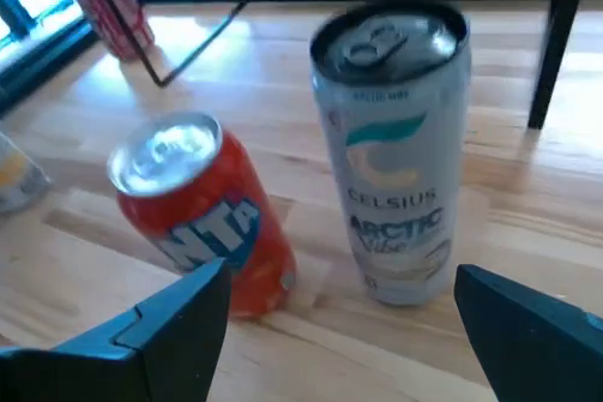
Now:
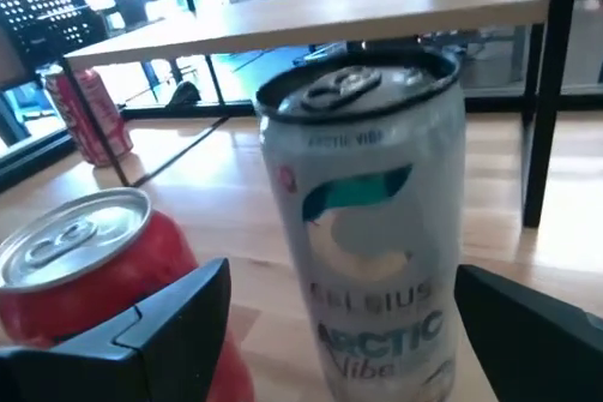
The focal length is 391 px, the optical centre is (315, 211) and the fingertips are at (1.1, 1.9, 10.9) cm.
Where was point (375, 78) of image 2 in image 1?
[403, 38]
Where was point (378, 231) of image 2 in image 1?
[399, 157]
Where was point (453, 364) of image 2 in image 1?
[450, 242]
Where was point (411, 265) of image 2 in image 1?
[422, 179]
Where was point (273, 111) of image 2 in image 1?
[324, 67]
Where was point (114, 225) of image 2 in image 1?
[195, 144]
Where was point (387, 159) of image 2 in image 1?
[409, 110]
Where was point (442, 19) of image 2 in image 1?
out of view
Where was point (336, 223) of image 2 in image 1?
[370, 151]
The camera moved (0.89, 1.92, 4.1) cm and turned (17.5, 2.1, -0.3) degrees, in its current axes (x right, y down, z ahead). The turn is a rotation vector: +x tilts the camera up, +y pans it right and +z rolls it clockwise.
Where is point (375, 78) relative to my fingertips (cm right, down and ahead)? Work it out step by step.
Same point in image 1: (403, 38)
Lens distortion: small
Without the rotation = (403, 38) rotated by (-17.5, -2.1, 0.3) degrees = (382, 168)
Parallax in y = 168 - 78 = 90 px
Pixels from centre = 168 - 211 = -43 px
Depth = (focal length · move down - pixels from centre · move ahead) / parallax = (391 · 1.92 - (-43) · 4.1) / 90 = (750.72 - (-176.3)) / 90 = 927.02 / 90 = 10.3 cm
Right of the camera = (x - centre x) · depth / focal length = (375 - 315) · 10.3 / 391 = 1.6 cm
Down from the camera = (y - centre y) · depth / focal length = (78 - 211) · 10.3 / 391 = -3.5 cm
From the fingertips = (right, down, depth) - fingertips = (1.6, -3.5, 10.3) - (1.1, 1.9, 10.9) = (0.5, -5.4, -0.6) cm
Would closing now pinch that exact spot? no
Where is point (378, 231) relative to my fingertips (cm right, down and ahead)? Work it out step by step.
Same point in image 1: (399, 157)
Lens distortion: small
Without the rotation = (399, 157) rotated by (-17.5, -2.1, 0.3) degrees = (384, 278)
Parallax in y = 278 - 231 = 47 px
Pixels from centre = 278 - 211 = 67 px
Depth = (focal length · move down - pixels from centre · move ahead) / parallax = (391 · 1.92 - 67 · 4.1) / 47 = (750.72 - 274.7) / 47 = 476.02 / 47 = 10.1 cm
Right of the camera = (x - centre x) · depth / focal length = (378 - 315) · 10.1 / 391 = 1.6 cm
Down from the camera = (y - centre y) · depth / focal length = (231 - 211) · 10.1 / 391 = 0.5 cm
From the fingertips = (right, down, depth) - fingertips = (1.6, 0.5, 10.1) - (1.1, 1.9, 10.9) = (0.5, -1.4, -0.8) cm
Would closing now pinch that exact spot? maybe
